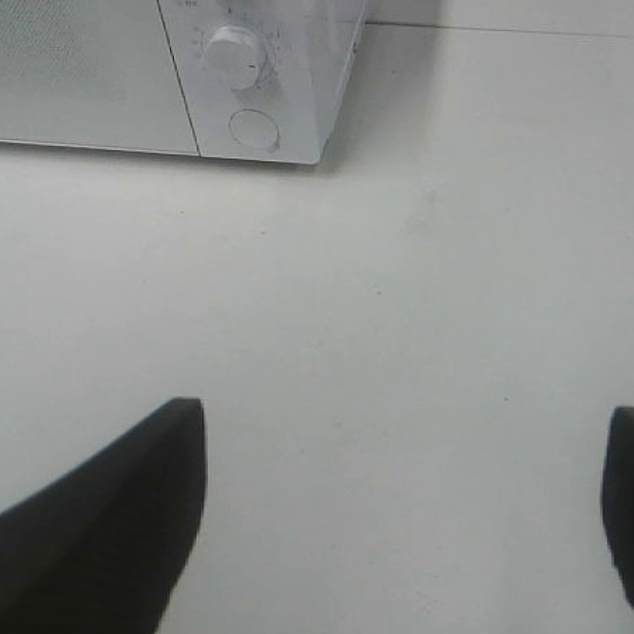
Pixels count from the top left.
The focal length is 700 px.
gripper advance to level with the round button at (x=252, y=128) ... 415 millimeters.
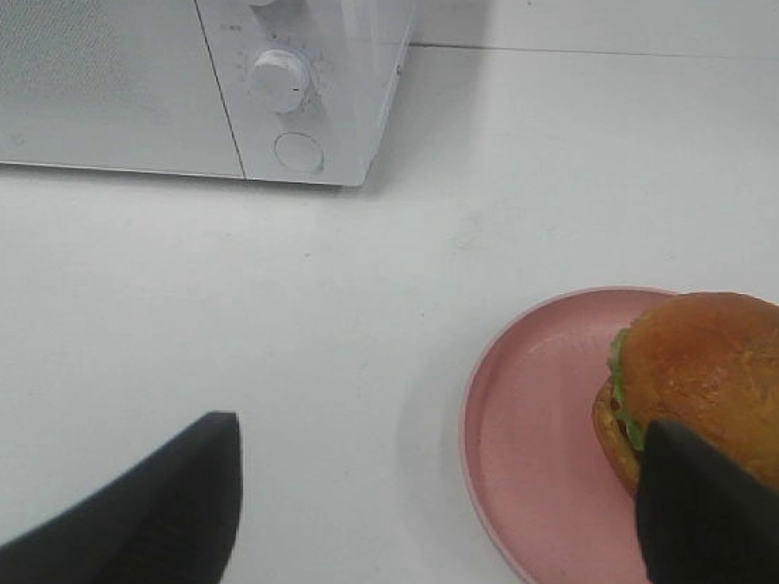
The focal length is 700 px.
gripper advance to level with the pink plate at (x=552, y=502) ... 201 millimeters.
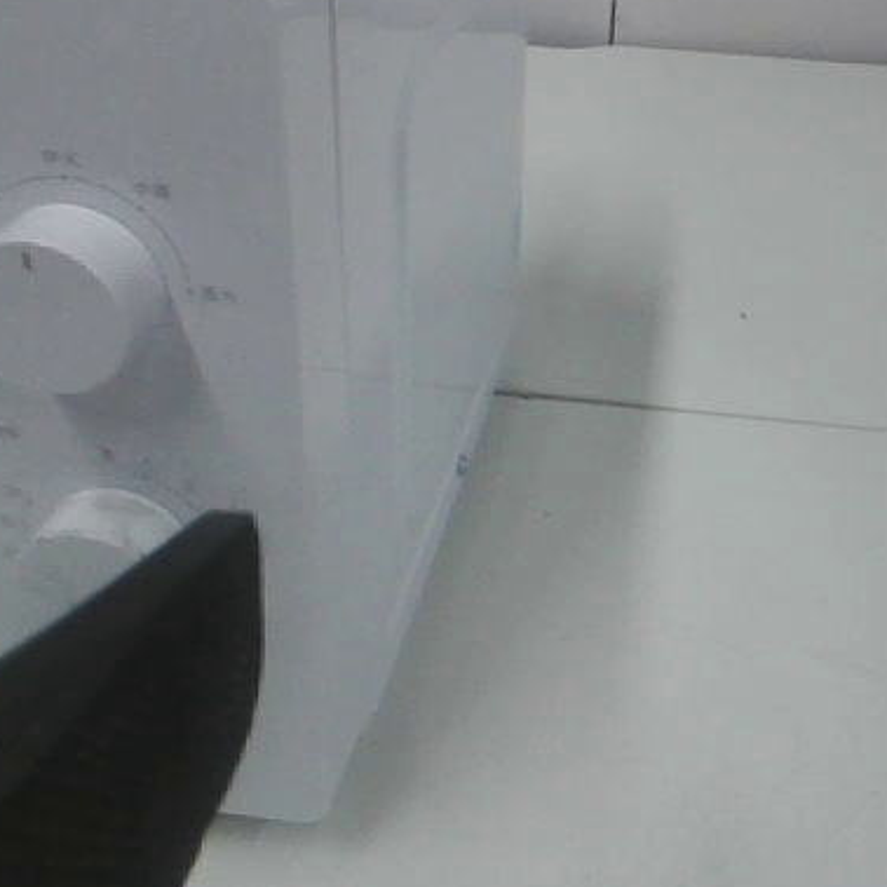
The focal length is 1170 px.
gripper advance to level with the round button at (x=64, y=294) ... 122 millimeters.
